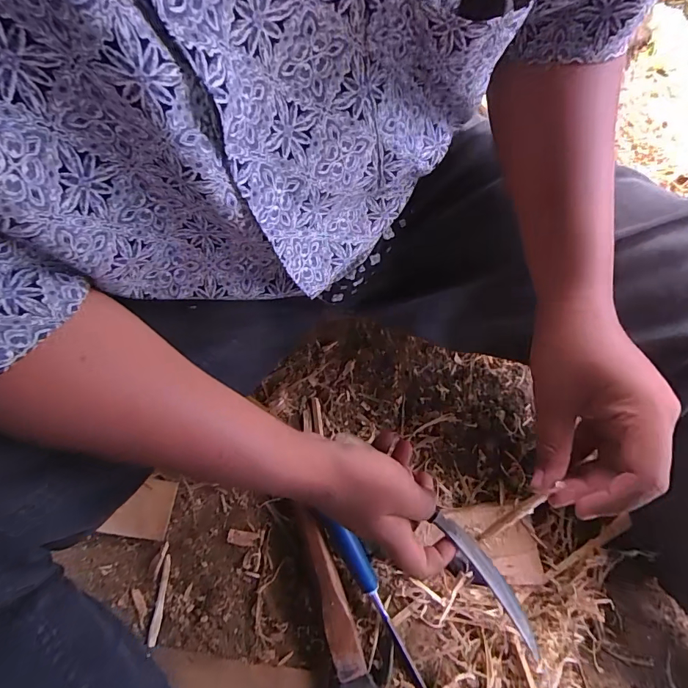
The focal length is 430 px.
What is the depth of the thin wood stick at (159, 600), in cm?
44.3
